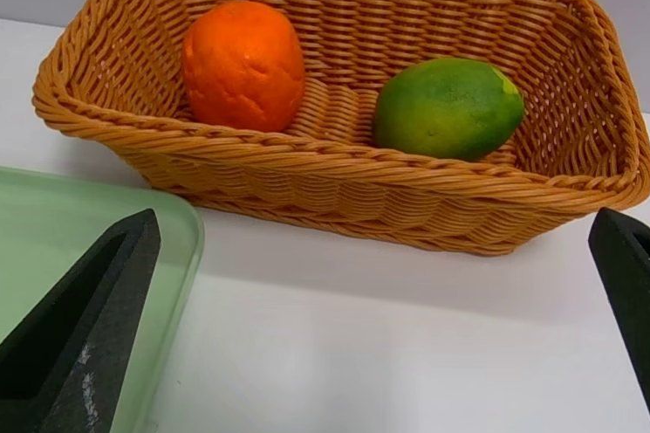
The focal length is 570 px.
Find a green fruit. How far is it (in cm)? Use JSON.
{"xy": [448, 113], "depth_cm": 31.1}
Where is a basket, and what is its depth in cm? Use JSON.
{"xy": [386, 13], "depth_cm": 38.0}
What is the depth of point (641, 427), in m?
0.284
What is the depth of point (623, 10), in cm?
38.6
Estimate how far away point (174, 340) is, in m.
0.290
